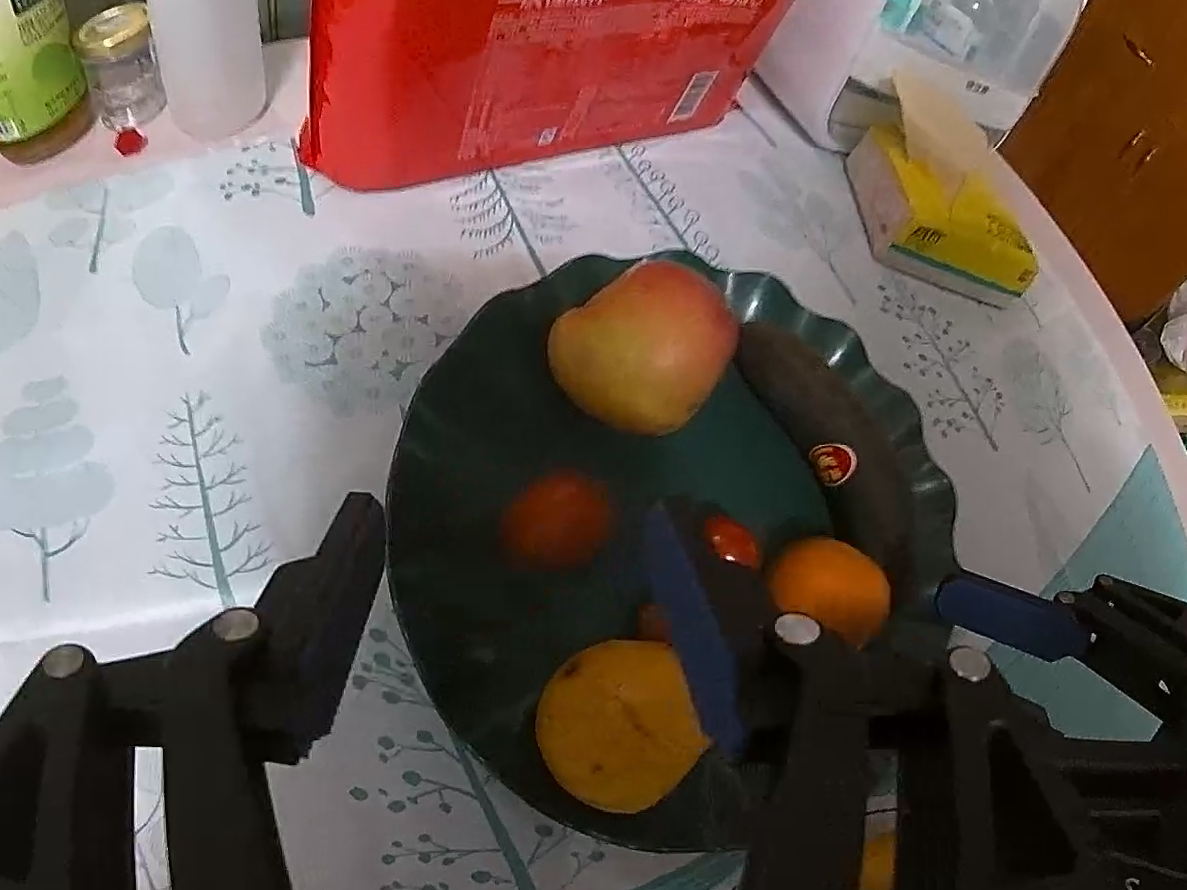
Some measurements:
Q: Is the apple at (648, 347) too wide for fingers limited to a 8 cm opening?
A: No.
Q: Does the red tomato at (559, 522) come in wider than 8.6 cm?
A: No.
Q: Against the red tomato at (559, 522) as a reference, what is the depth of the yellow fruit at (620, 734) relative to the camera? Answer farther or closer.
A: Closer.
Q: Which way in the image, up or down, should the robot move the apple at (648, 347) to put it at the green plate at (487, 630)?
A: Down.
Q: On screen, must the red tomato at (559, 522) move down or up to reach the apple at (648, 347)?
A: Up.
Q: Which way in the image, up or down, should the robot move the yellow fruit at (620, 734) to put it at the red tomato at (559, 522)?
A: Up.
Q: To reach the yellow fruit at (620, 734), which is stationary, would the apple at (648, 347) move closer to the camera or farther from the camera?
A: Closer.
